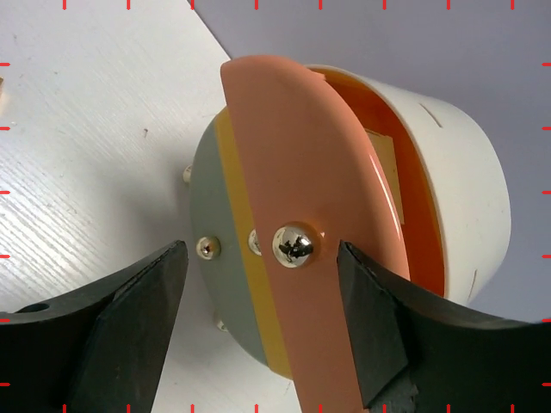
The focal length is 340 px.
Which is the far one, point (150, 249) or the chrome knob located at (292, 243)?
Point (150, 249)
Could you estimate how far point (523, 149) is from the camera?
About 0.345 m
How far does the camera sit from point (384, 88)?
About 0.200 m
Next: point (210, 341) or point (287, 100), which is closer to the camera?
Point (287, 100)
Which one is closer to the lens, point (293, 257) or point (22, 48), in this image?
Point (293, 257)
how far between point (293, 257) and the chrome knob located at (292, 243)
About 0.006 m
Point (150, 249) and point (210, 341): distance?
About 0.115 m
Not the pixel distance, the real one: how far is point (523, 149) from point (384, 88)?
About 0.240 m
